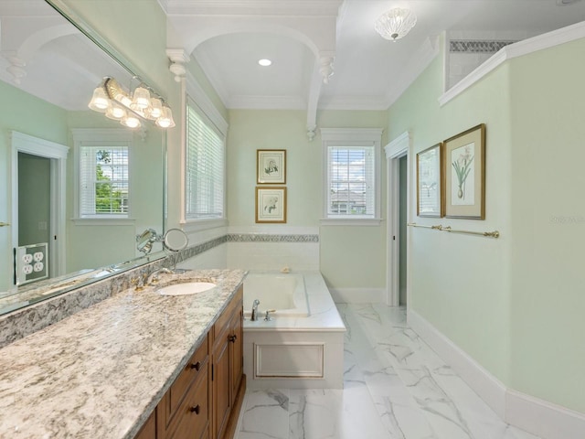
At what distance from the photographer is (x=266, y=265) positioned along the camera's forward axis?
146 inches

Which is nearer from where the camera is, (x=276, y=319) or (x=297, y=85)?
(x=276, y=319)

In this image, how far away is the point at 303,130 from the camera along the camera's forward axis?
145 inches

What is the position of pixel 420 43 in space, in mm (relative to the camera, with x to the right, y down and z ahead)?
(1145, -1568, 2469)

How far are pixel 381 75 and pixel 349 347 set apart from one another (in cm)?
286

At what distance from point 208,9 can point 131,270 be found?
5.92 feet

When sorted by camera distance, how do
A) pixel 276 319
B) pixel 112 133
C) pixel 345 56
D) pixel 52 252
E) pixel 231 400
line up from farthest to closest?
pixel 345 56
pixel 276 319
pixel 231 400
pixel 112 133
pixel 52 252

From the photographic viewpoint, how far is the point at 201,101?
260 cm

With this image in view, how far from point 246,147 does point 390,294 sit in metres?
2.73

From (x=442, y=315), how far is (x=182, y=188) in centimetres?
243

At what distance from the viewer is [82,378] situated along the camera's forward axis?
2.18 feet

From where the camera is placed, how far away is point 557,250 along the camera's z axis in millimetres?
1519

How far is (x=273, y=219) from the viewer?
3697 mm

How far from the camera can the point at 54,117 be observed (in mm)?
1008

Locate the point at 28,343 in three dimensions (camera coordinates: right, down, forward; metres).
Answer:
(-0.80, 0.38, 0.84)

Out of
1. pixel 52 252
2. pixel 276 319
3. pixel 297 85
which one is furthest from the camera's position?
pixel 297 85

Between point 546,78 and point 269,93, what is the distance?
2.72 meters

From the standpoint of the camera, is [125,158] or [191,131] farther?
[191,131]

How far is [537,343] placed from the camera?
158cm

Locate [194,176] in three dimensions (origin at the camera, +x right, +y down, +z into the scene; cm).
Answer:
(-90, -40, 255)

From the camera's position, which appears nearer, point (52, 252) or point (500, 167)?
point (52, 252)

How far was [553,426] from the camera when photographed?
1.52 m

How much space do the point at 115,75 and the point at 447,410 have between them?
2.73 metres
